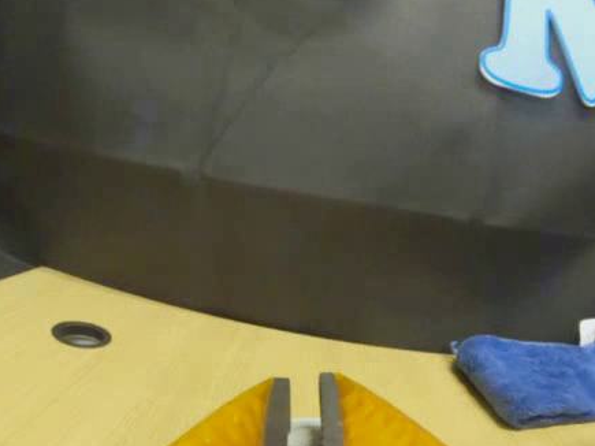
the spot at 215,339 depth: 44.1 centimetres
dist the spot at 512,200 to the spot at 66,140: 54.9 centimetres
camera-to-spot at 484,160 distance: 48.4 centimetres
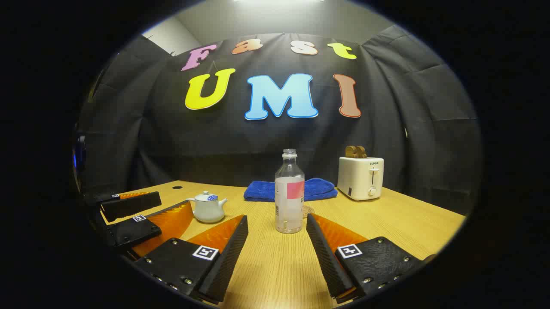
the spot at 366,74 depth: 60.4 centimetres
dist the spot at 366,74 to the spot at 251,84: 78.9 centimetres
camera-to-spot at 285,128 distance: 61.8 centimetres
